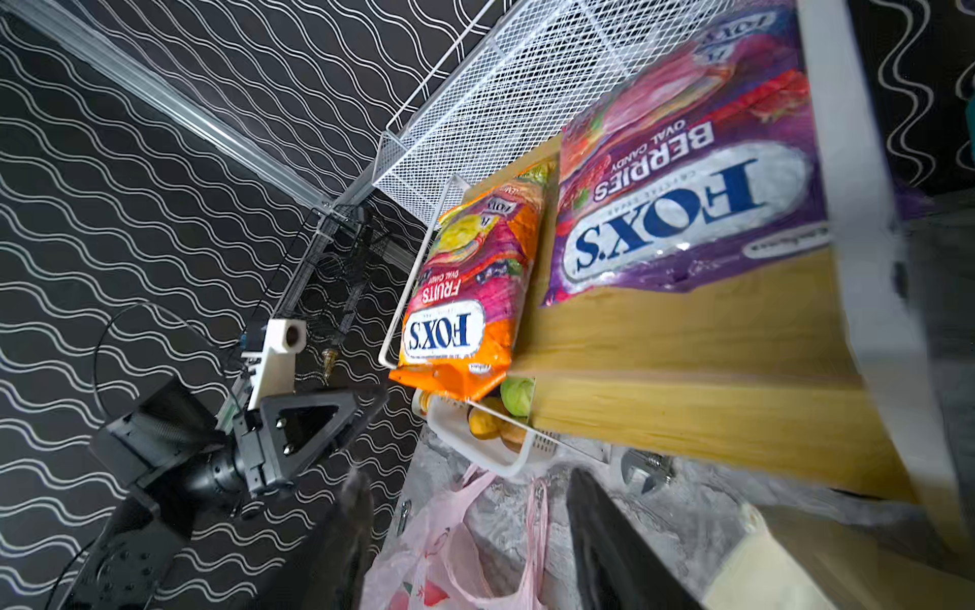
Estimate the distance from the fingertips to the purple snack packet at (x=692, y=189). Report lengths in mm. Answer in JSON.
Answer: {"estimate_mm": 130}
